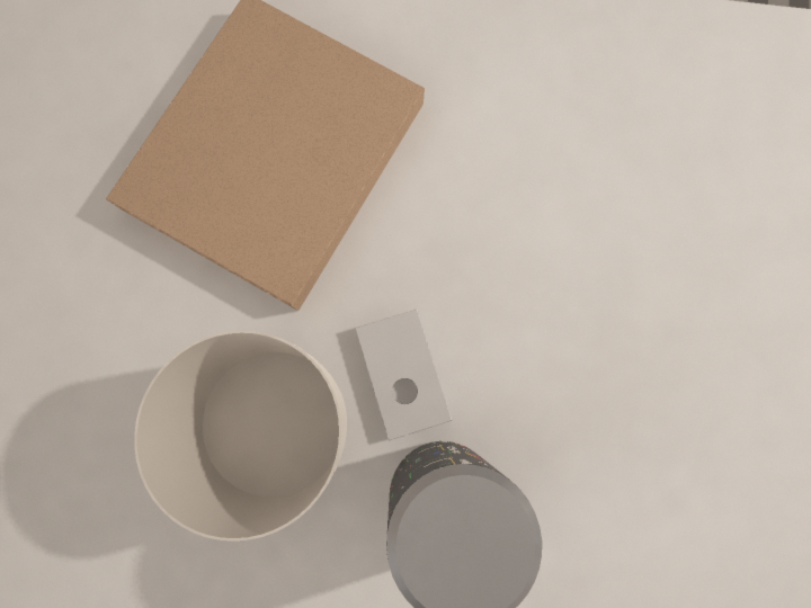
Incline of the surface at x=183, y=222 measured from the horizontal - 0 degrees
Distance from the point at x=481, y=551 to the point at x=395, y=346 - 14.9cm
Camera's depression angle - 81 degrees
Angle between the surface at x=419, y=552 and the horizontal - 0 degrees
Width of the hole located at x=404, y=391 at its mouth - 1.6cm
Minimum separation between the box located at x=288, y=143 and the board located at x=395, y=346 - 3.8cm
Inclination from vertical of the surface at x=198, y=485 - 4 degrees
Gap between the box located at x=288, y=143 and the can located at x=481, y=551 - 11.5cm
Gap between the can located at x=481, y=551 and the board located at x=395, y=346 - 0.9cm
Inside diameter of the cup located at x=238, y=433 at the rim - 9.8cm
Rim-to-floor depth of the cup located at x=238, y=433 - 8.3cm
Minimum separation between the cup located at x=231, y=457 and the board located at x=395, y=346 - 1.9cm
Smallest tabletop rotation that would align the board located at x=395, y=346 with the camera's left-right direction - 73 degrees
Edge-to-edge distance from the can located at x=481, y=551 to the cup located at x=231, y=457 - 3.1cm
